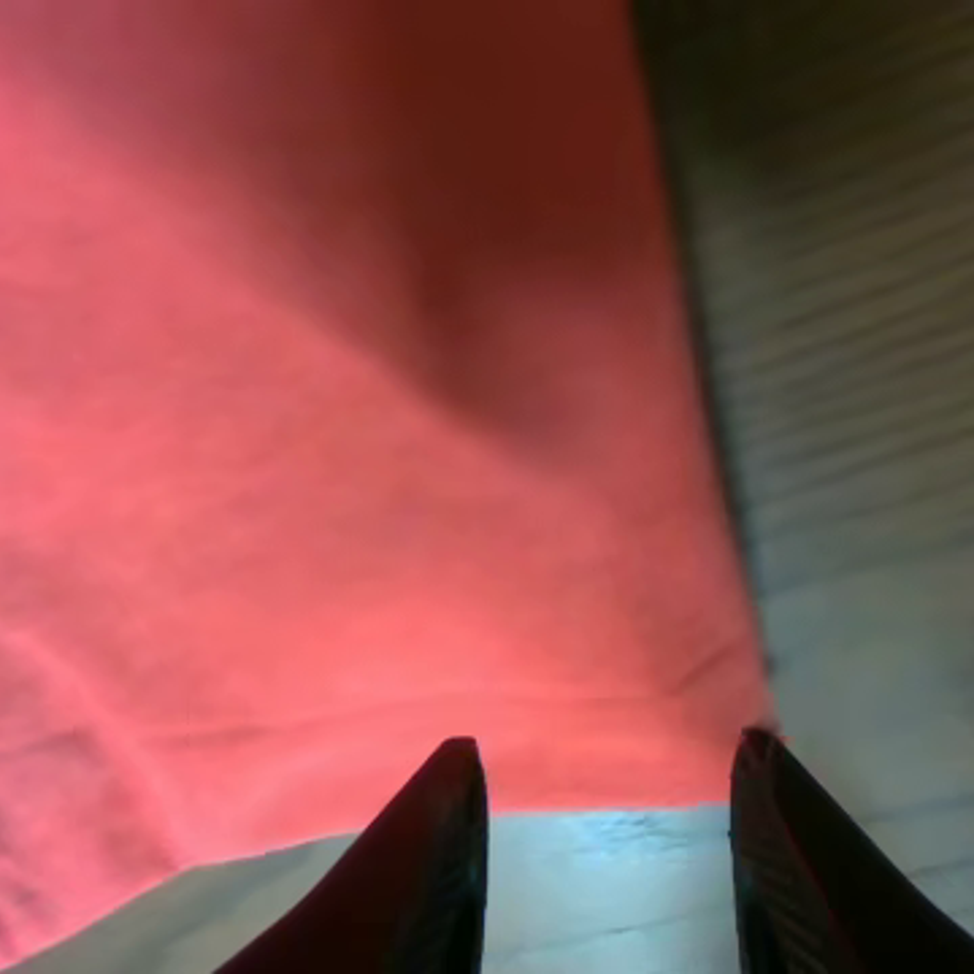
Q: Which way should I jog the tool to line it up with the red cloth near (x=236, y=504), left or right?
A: Left
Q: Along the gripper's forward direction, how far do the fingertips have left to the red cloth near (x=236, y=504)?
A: Around 7.6 centimeters
